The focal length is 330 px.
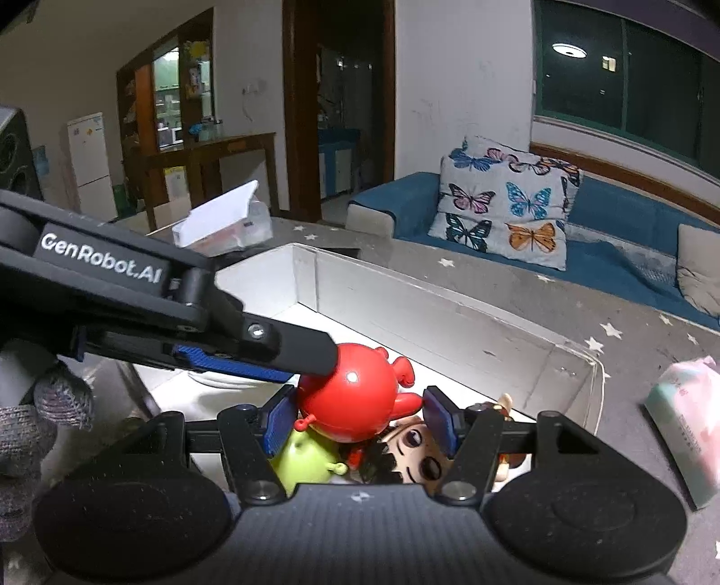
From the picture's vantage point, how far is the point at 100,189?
9.735 feet

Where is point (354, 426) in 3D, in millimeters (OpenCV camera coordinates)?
(-2, 45, 127)

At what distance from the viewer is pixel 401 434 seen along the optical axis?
0.510 feet

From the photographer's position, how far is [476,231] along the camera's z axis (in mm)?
1357

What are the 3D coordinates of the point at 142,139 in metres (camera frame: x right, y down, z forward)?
(-2.756, -2.174, 3.160)

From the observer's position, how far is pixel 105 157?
2877mm

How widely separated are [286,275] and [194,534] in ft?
0.987

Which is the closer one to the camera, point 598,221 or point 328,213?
point 598,221

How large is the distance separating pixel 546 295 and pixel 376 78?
3.696m

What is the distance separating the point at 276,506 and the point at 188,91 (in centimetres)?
375.9

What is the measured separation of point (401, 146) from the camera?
1.877 metres

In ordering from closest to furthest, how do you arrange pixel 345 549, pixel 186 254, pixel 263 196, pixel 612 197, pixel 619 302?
pixel 345 549
pixel 186 254
pixel 619 302
pixel 612 197
pixel 263 196

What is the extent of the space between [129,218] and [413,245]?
4292 millimetres

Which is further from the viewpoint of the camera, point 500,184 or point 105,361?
point 500,184

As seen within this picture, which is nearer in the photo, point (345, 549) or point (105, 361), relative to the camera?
point (345, 549)

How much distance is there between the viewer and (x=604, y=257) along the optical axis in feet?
4.234

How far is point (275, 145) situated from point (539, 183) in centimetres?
192.1

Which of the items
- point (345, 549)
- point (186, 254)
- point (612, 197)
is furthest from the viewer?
point (612, 197)

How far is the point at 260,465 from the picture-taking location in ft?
0.213

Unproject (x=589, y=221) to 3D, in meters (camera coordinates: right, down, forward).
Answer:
(1.147, -0.452, 1.348)

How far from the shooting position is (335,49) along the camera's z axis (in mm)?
2883

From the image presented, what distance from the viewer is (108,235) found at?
6.5 cm

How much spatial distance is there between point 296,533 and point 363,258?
436 millimetres
